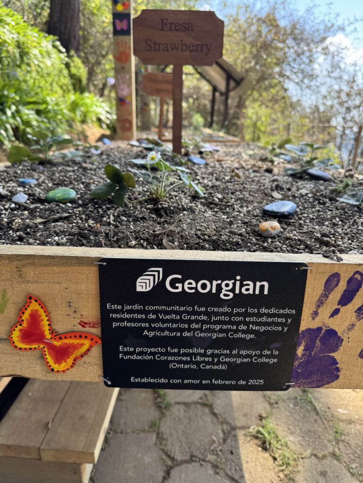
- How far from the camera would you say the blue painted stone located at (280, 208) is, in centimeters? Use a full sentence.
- From the viewpoint of this photo, the blue painted stone located at (280, 208) is 102.4 cm away.
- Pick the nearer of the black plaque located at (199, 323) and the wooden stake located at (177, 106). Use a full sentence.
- Between the wooden stake located at (177, 106) and the black plaque located at (199, 323), the nearer to the camera turns out to be the black plaque.
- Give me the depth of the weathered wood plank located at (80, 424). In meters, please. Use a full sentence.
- Measured from the camera, the weathered wood plank located at (80, 424) is 0.992 m away.
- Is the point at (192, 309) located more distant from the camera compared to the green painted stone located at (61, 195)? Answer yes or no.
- no
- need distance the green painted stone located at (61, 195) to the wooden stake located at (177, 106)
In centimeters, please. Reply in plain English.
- Straight-line distance, the green painted stone located at (61, 195) to the wooden stake located at (177, 106): 51.9 cm.
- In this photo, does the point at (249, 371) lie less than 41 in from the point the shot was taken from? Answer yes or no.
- yes
